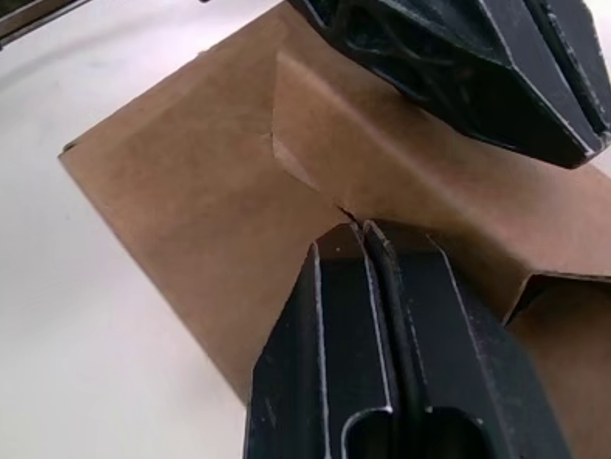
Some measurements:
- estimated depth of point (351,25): 8.7 cm
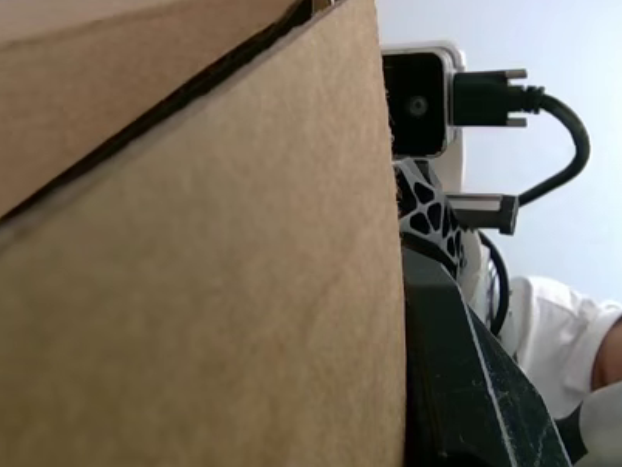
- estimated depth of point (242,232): 5.2 cm
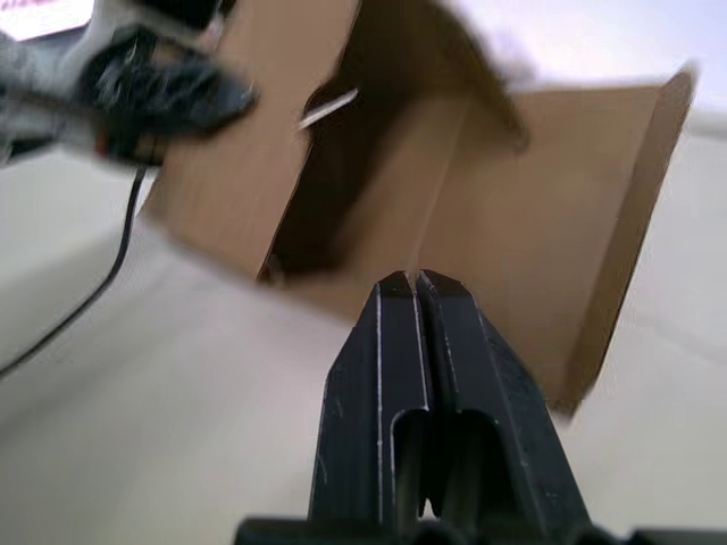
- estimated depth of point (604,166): 11.2 cm
